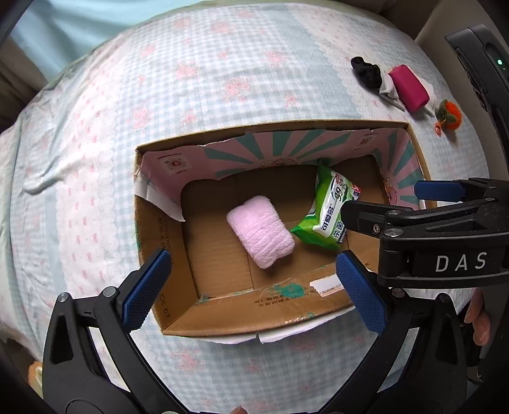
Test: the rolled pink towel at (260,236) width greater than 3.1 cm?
Yes.
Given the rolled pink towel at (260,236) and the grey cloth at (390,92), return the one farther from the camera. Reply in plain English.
Comparing the rolled pink towel at (260,236) with the grey cloth at (390,92), the object at greater depth is the grey cloth.
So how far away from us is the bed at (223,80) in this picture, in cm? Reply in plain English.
From where the picture was taken, the bed at (223,80) is about 29.4 cm away.
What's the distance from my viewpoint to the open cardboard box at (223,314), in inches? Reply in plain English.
Relative to the camera, the open cardboard box at (223,314) sits at a depth of 6.3 in.
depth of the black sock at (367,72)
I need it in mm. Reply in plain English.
The distance from the camera to the black sock at (367,72) is 278 mm.
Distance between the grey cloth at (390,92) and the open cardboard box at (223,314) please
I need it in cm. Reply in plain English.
The distance separating the grey cloth at (390,92) and the open cardboard box at (223,314) is roughly 45.3 cm.
